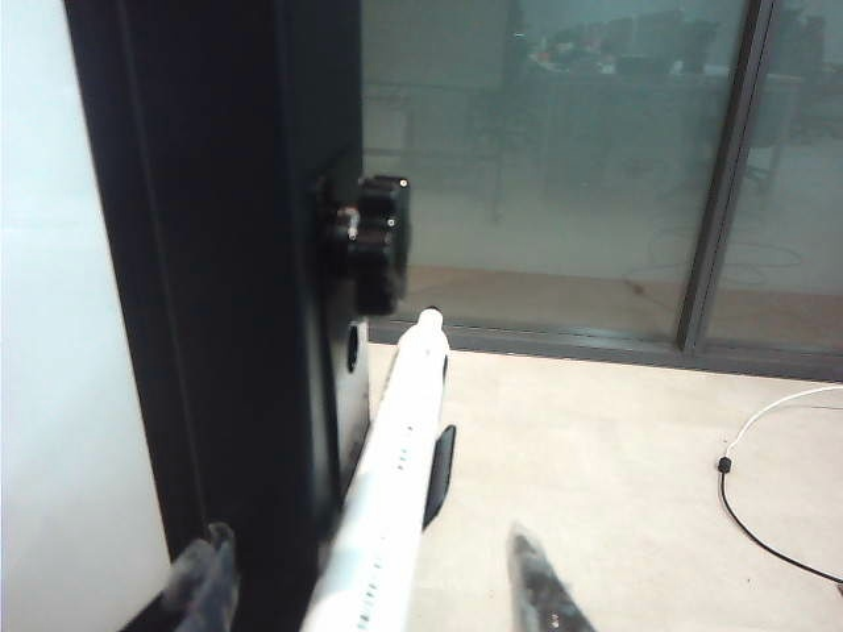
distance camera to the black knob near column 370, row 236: 87 mm
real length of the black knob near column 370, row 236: 21 mm
